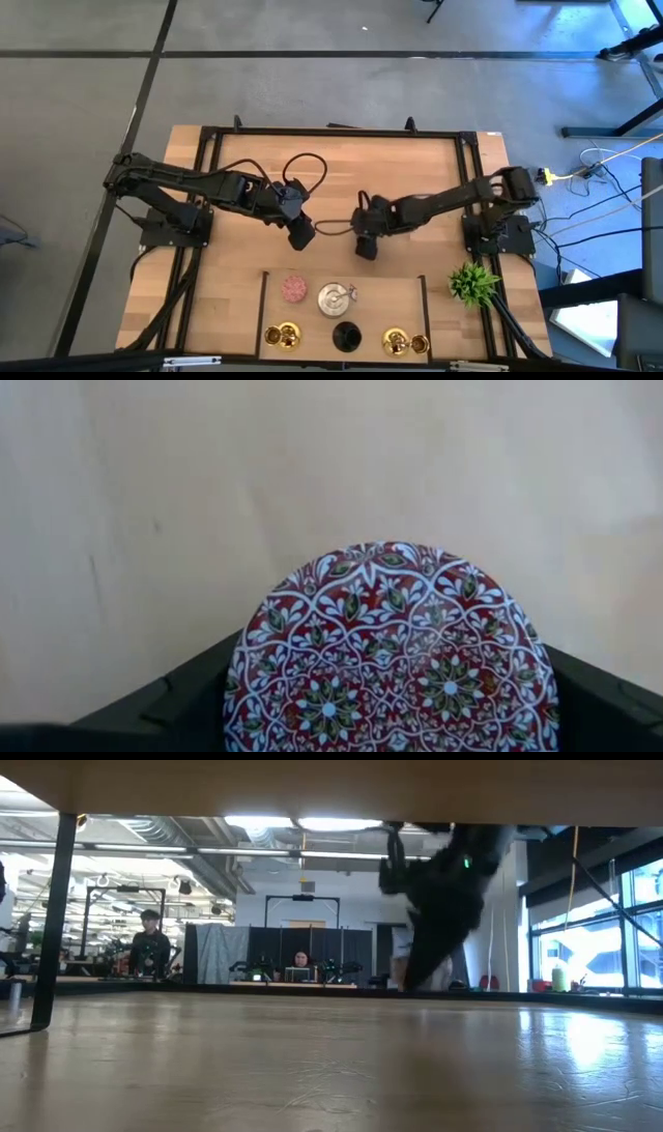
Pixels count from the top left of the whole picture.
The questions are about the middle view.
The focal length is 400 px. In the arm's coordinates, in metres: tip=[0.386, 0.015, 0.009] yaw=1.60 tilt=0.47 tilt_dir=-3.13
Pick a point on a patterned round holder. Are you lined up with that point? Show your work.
Patterned round holder: at (392, 671)
Spot straight below the gripper: (382, 645)
Offset right in the image ≈ -0.003 m
Offset up in the image ≈ -0.002 m
Image right, in the arm's axes = (cos(yaw), sin(yaw)) = (cos(1.60), sin(1.60)) = (-0.029, 1.000)
Image up, in the arm's axes = (-sin(yaw), cos(yaw)) = (-1.000, -0.029)
Move = offset right · image right + offset up · image up = -0.003 · (-0.029, 1.000) + (-0.002) · (-1.000, -0.029) = (0.002, -0.003) m
New position = tip + move = (0.386, 0.015) + (0.002, -0.003) = (0.388, 0.012) m
Distance to move = √(0.002² + (-0.003)²) = 0.004 m
Lined up (within 0.02 m)? 0.004 < 0.02, so yes
